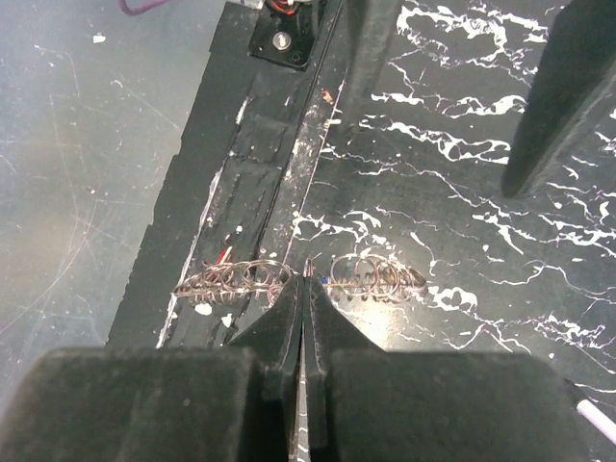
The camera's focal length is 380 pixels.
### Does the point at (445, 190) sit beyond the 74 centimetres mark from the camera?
No.

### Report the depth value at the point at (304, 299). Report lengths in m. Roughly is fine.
0.11 metres.

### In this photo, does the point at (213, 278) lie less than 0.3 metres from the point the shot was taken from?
No.

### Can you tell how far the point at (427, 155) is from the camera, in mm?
404 millimetres.

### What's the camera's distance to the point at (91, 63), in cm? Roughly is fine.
43 centimetres.

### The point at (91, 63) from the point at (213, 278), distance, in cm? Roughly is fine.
28 centimetres.

